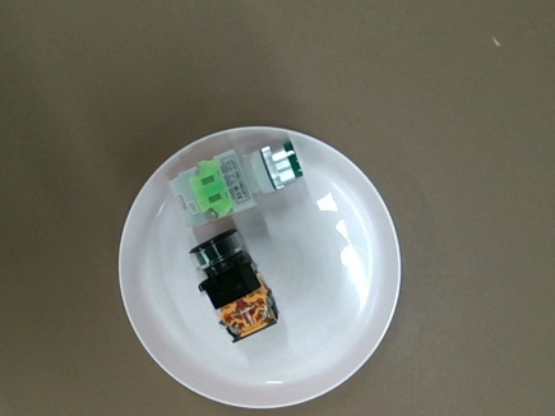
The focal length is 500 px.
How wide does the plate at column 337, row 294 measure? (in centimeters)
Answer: It's about 19 cm across.
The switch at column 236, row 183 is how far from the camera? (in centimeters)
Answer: It's about 30 cm away.
